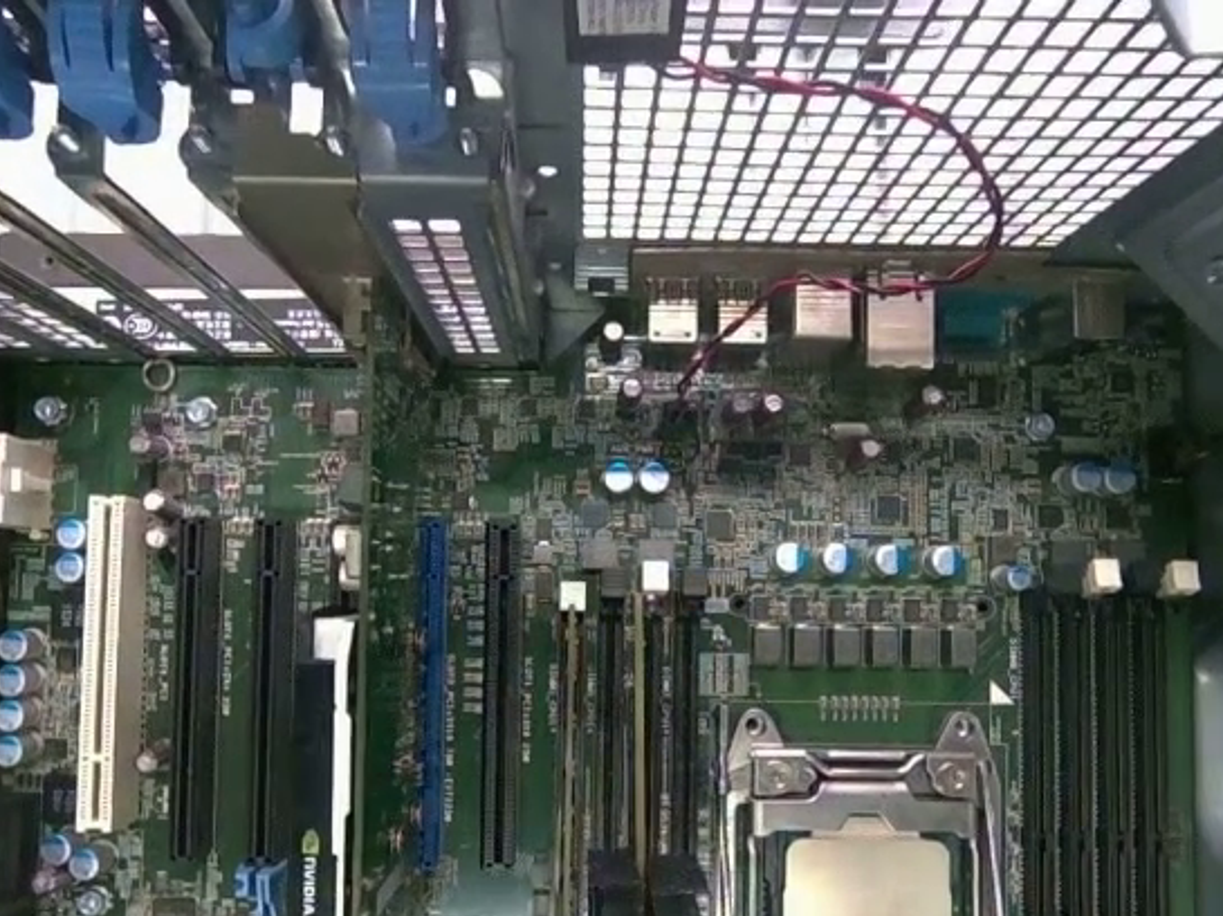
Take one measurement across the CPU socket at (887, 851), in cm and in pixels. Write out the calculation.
True span ≈ 7.6 cm
Opposite edges: (721, 850), (1004, 853)
Apparent span = √((1004 - 721)² + (853 - 850)²) = 283 px
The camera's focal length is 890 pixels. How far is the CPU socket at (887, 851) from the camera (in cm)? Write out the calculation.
Distance from the camera = focal length · true span / apparent span = 890 · 7.6 / 283 = 23.9 cm
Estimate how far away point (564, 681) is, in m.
0.237
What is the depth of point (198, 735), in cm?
23.1
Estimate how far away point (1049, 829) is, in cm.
23.4
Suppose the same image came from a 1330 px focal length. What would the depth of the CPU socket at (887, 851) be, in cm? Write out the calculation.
Distance from the camera = focal length · true span / apparent span = 1330 · 7.6 / 283 = 35.7 cm
